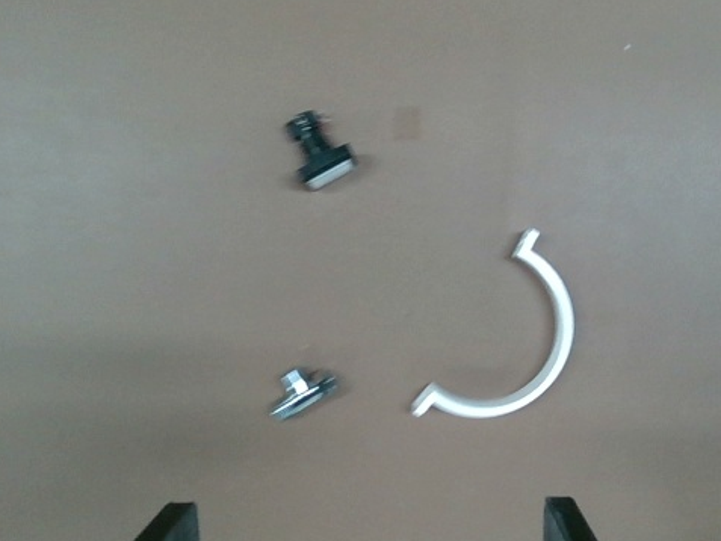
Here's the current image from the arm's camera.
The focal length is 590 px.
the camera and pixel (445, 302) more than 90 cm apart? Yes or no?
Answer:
no
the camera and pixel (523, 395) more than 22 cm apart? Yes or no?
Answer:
yes
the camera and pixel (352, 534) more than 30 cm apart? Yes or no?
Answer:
yes
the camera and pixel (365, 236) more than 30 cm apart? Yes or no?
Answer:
yes
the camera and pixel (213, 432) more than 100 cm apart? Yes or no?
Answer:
no
